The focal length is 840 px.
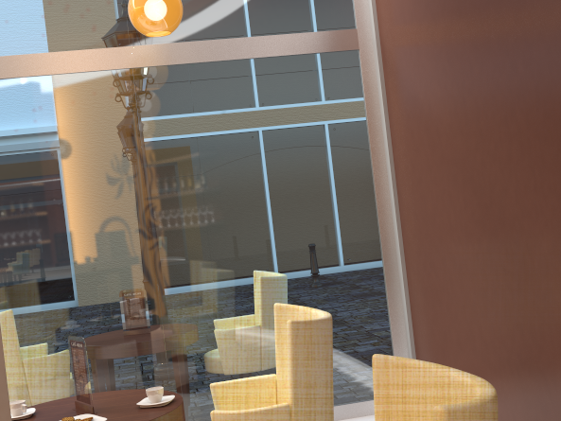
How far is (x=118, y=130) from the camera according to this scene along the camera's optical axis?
5.48 m

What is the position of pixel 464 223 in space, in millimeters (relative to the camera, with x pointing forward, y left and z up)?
(4588, -1011, -73)

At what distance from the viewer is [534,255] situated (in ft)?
12.3

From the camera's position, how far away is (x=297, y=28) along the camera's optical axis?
5.70 meters

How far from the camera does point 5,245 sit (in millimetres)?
5341

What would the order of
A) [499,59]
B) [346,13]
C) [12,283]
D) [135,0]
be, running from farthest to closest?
[346,13]
[12,283]
[135,0]
[499,59]

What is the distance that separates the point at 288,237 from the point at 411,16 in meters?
1.66

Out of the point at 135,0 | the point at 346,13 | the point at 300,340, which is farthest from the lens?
the point at 346,13

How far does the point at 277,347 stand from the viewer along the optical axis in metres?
4.07

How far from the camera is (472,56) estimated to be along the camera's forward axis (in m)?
4.22

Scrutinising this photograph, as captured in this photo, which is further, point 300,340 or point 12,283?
point 12,283

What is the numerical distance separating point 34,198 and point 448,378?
12.4 ft

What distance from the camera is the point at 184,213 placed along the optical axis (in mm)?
5542

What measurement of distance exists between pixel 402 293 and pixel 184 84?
205 centimetres

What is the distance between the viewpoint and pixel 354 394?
5.72 meters

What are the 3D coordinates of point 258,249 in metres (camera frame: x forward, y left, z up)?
(5.63, 0.15, -0.26)

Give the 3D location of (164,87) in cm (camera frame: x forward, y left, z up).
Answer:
(553, 77, 81)

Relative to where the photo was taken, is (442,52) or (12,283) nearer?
(442,52)

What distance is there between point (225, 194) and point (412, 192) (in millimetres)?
1234

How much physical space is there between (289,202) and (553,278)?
7.86 ft

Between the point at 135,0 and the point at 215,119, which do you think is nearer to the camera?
the point at 135,0

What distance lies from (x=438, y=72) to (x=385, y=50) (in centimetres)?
95

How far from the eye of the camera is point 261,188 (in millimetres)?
5634
